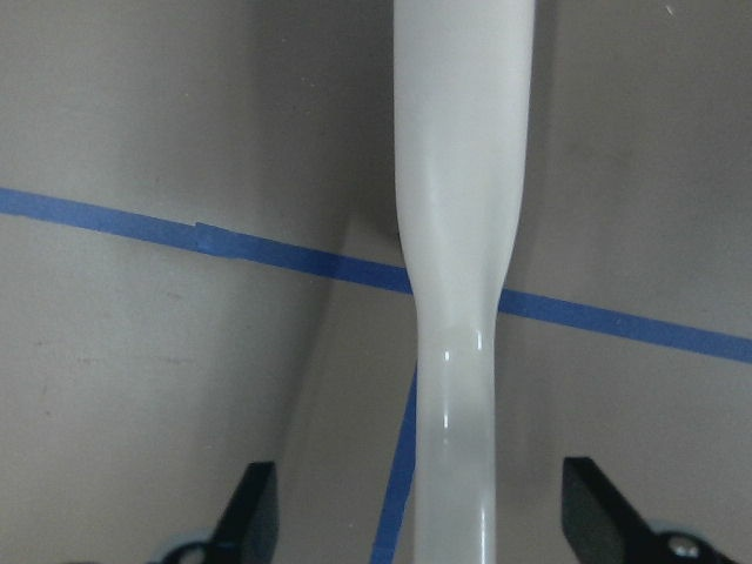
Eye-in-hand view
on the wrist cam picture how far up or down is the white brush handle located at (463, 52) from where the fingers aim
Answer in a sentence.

To bring the jaws onto the white brush handle located at (463, 52) vertically in the wrist view, the gripper should travel 4.8in up.

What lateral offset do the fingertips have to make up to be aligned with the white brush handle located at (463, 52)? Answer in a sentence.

The lateral shift required before the jaws line up with the white brush handle located at (463, 52) is 0.4in to the right.

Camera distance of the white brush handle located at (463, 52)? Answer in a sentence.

Seen from the camera, the white brush handle located at (463, 52) lies at a depth of 5.7in.

